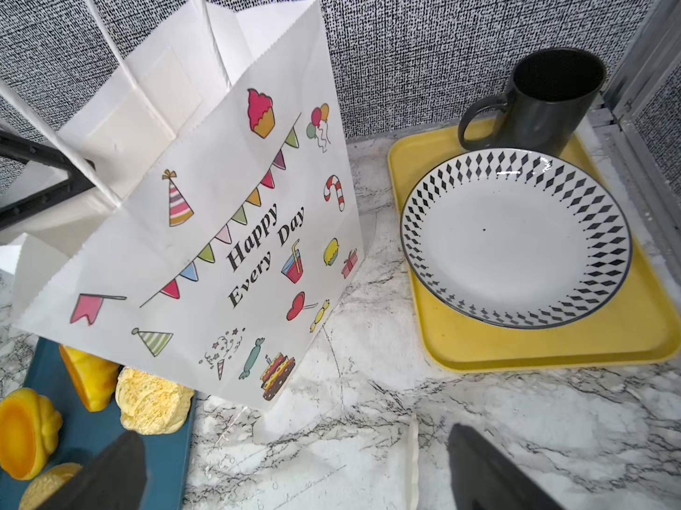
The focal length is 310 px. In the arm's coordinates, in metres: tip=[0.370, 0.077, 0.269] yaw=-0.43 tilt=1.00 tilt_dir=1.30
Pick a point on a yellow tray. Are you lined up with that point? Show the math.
Yellow tray: at (538, 350)
Going straight down, the gripper lands at: (359, 462)
Gap right in the picture ≈ 0.185 m
Gap up in the picture ≈ 0.089 m
Picture right, in the arm's axes = (cos(yaw), sin(yaw)) = (cos(-0.43), sin(-0.43)) = (0.909, -0.417)
Picture up, in the arm's axes = (-sin(yaw), cos(yaw)) = (0.417, 0.909)
Move = gap right × picture right + gap up × picture up = 0.185 × (0.909, -0.417) + 0.089 × (0.417, 0.909) = (0.205, 0.004) m
Target = tip + move = (0.370, 0.077) + (0.205, 0.004) = (0.575, 0.081) m
Distance to move = √(0.205² + 0.004²) = 0.205 m
Lined up (within 0.02 m)? 0.205 ≥ 0.02, so no
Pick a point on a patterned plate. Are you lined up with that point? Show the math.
Patterned plate: at (514, 233)
Going straight down, the gripper lands at: (359, 462)
Gap right in the picture ≈ 0.197 m
Gap up in the picture ≈ 0.213 m
Picture right, in the arm's axes = (cos(yaw), sin(yaw)) = (cos(-0.43), sin(-0.43)) = (0.909, -0.417)
Picture up, in the arm's axes = (-sin(yaw), cos(yaw)) = (0.417, 0.909)
Move = gap right × picture right + gap up × picture up = 0.197 × (0.909, -0.417) + 0.213 × (0.417, 0.909) = (0.268, 0.111) m
Target = tip + move = (0.370, 0.077) + (0.268, 0.111) = (0.638, 0.188) m
Distance to move = √(0.268² + 0.111²) = 0.290 m
Lined up (within 0.02 m)? 0.290 ≥ 0.02, so no
